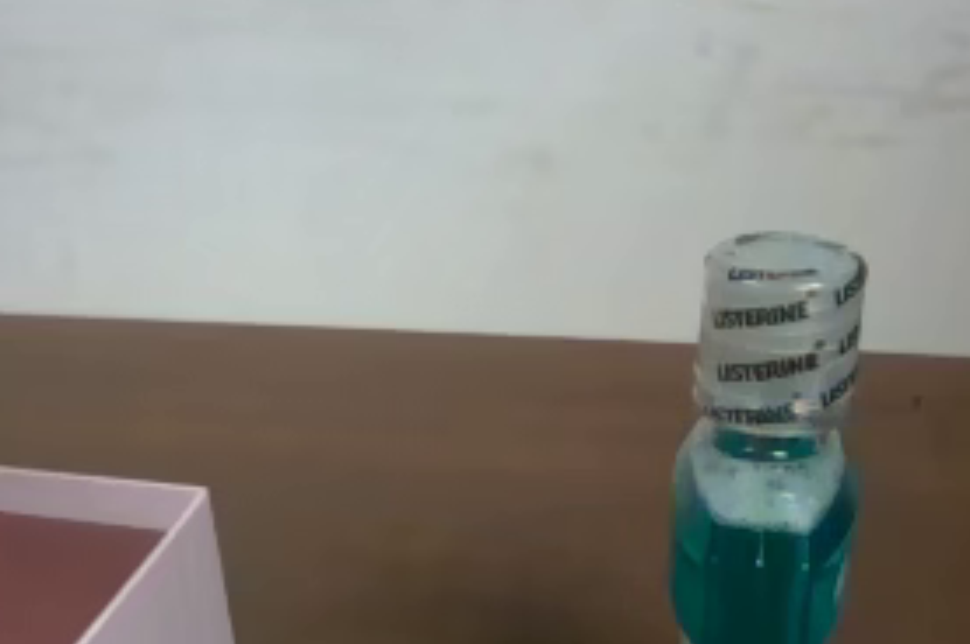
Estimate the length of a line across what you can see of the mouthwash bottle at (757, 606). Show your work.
True span ≈ 3.2 cm
Edges: (674, 602), (835, 610)
Apparent span = sqrt((835 - 674)^2 + (610 - 602)^2) = 161 px
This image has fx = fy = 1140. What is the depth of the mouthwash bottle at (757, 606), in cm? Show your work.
Depth = focal length * true span / apparent span = 1140 * 3.2 / 161 = 22.7 cm
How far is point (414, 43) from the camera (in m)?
0.556
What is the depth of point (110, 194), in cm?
61.4
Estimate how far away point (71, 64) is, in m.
0.580
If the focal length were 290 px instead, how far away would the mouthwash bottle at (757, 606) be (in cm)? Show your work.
Depth = focal length * true span / apparent span = 290 * 3.2 / 161 = 5.8 cm
